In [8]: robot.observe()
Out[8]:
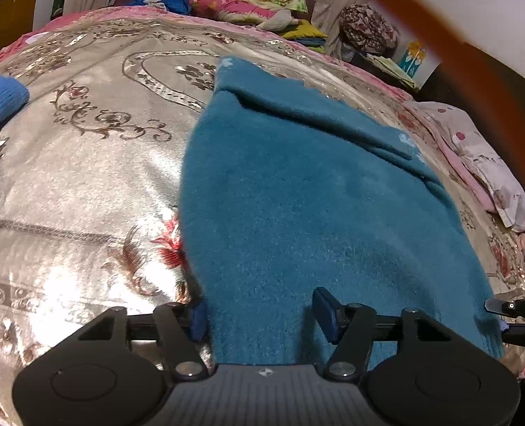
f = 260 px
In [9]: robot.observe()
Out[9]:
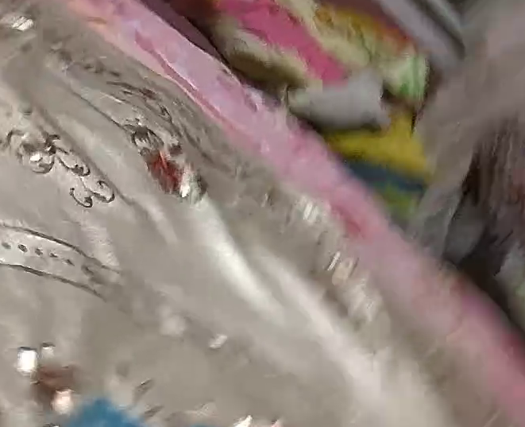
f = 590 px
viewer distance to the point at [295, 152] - 949 millimetres
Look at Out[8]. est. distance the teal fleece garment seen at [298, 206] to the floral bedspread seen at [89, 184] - 171 millimetres
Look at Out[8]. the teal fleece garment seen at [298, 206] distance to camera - 218 millimetres
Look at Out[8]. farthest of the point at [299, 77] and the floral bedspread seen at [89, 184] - the point at [299, 77]
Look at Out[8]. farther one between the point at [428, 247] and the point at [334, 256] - the point at [428, 247]
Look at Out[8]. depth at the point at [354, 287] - 183 millimetres
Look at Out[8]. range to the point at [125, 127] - 216 millimetres
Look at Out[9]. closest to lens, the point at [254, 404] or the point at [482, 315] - the point at [254, 404]
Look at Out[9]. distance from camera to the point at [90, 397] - 276 millimetres
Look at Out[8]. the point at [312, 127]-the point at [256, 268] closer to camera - the point at [256, 268]
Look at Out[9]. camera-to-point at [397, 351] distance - 628 millimetres
